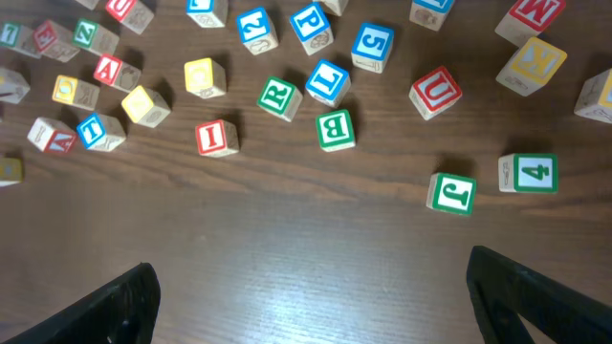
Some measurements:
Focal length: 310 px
Query: With columns numbered from the left edge, is the column shift that would bring the yellow block near (538, 61) to the centre negative or positive?
Result: negative
Query: If the yellow-topped cube near (205, 73) is handed over to where the yellow block near (538, 61) sits, which way does it travel in the image, left or right?
Result: right
